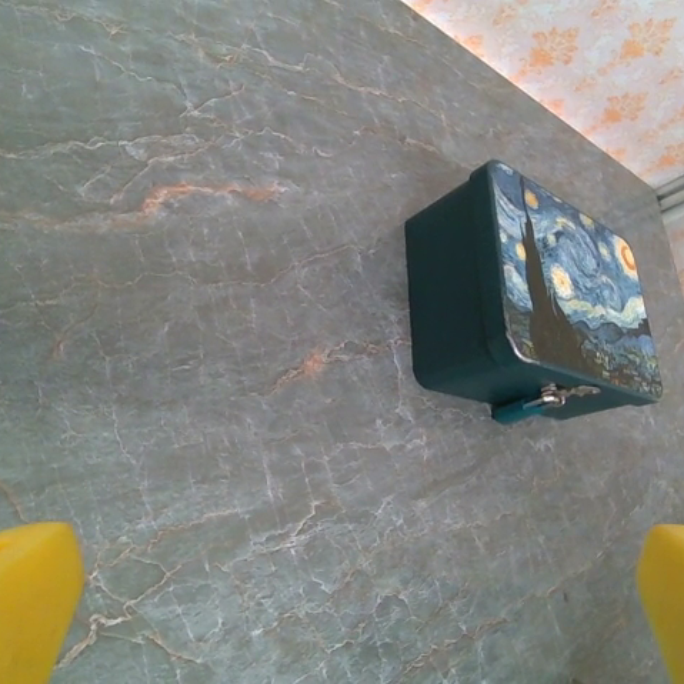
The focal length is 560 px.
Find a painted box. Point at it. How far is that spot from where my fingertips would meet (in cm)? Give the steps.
Where the fingertips would meet: at (358, 550), depth: about 9.4 cm
Painted box: at (527, 299), depth: about 31.2 cm
Forward = object depth - fingertip depth = 31.2 - 9.4 = 21.8 cm
Right of the fingertips: about 9.7 cm
Down from the fingertips: about -5.9 cm
Total distance = sqrt(forward^2 + right^2 + down^2) = sqrt(21.8^2 + 9.7^2 + (-5.9)^2) = 24.6 cm
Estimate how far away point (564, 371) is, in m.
0.315
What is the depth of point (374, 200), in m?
0.372
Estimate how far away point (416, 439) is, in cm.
33.1
